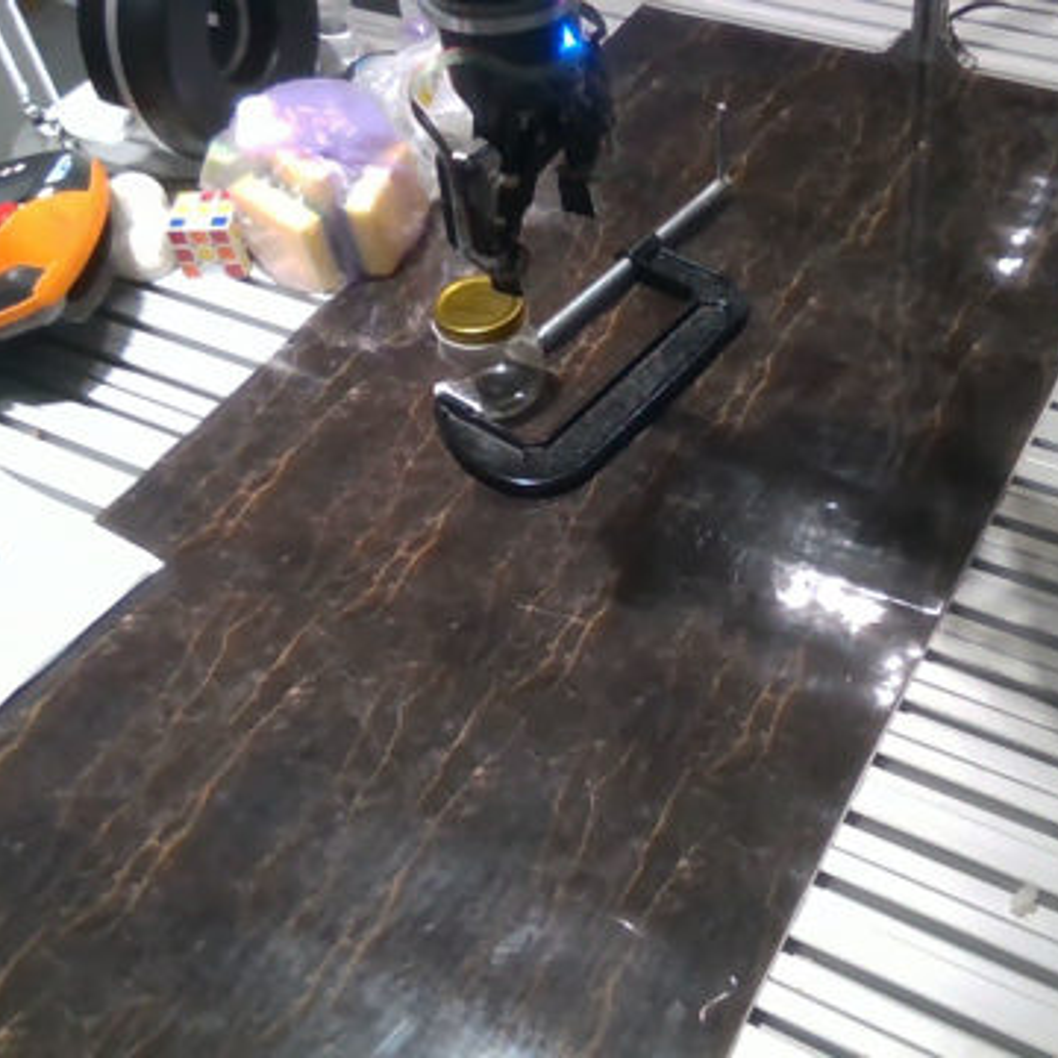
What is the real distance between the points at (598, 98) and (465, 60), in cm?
11.9
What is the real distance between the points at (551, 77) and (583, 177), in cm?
12.3
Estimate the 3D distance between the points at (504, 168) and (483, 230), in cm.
3.9
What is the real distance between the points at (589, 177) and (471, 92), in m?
0.126
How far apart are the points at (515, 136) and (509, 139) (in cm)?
0.6
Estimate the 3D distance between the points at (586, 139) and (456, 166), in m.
0.109
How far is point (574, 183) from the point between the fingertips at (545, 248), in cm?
4.7
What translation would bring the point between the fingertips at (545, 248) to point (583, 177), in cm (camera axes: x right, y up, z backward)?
2.3, 4.5, -0.4
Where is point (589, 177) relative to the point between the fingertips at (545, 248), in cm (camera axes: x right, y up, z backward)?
2.7, 4.4, -0.2
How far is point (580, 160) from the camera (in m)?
0.829
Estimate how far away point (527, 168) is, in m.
0.754
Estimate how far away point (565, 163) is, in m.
0.835
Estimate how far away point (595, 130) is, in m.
0.827
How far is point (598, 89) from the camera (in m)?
0.805
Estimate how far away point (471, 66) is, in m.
0.707
